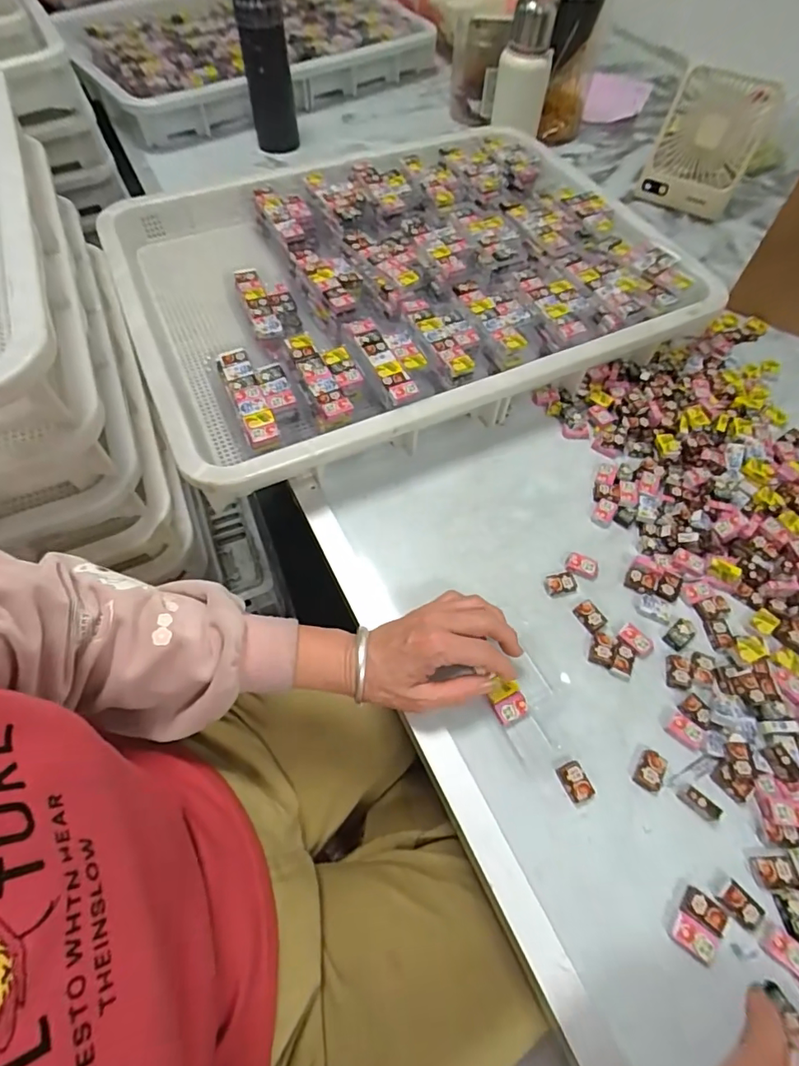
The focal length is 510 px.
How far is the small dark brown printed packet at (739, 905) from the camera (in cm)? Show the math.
Edge pixels: (719, 886), (759, 927)
Physical span ≈ 3.8 cm
Apparent span = √((759 − 719)² + (927 − 886)²) = 57 px
Depth = focal length × physical span ÷ apparent span = 510 × 3.8 ÷ 57 = 34.0 cm
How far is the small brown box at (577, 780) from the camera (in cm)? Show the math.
Edge pixels: (564, 763), (586, 802)
Physical span ≈ 3.3 cm
Apparent span = √((586 − 564)² + (802 − 763)²) = 45 px
Depth = focal length × physical span ÷ apparent span = 510 × 3.3 ÷ 45 = 37.4 cm
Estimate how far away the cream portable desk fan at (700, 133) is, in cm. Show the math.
Edge pixels: (742, 74), (681, 213)
Physical span ≈ 22.7 cm
Apparent span = √((742 − 681)² + (213 − 74)²) = 152 px
Depth = focal length × physical span ÷ apparent span = 510 × 22.7 ÷ 152 = 76.2 cm
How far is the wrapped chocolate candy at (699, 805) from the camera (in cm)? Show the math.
Edge pixels: (680, 787), (719, 819)
Physical span ≈ 3.6 cm
Apparent span = √((719 − 680)² + (819 − 787)²) = 50 px
Depth = focal length × physical span ÷ apparent span = 510 × 3.6 ÷ 50 = 36.7 cm
